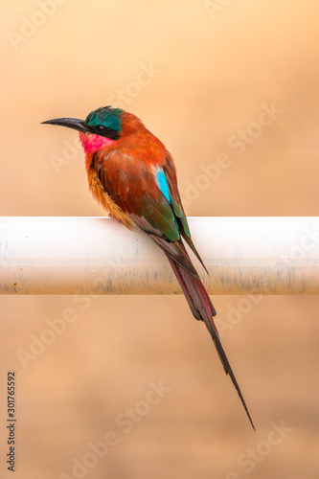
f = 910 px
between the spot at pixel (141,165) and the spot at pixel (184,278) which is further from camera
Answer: the spot at pixel (141,165)
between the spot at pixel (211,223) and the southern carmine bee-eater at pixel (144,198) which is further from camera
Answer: the southern carmine bee-eater at pixel (144,198)
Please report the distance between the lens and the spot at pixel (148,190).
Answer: 29.1 in
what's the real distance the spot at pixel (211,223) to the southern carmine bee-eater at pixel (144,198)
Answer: 4.5 in
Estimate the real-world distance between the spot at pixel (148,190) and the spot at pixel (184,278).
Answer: 4.9 in
